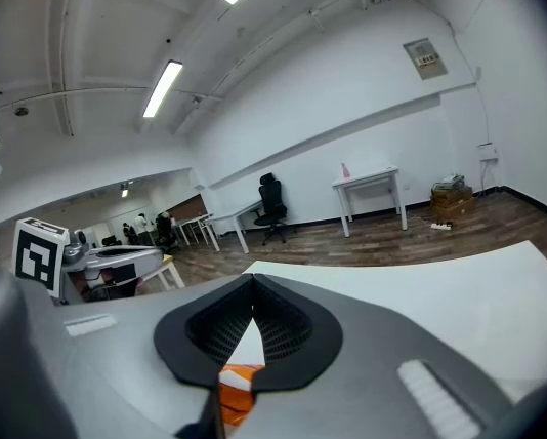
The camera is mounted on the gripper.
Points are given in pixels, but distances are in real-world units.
Kindly provide the distance between the spot at (374, 174) and the spot at (302, 103). Tell me briefly.
Close to 135 cm.
Please tell me the depth of the spot at (302, 103) as seen from the camera. Tell me briefly.
178 cm, roughly.
Tell me the distance between the spot at (183, 143) and the spot at (276, 93). Answer in a sentence.
I'd say 253 cm.
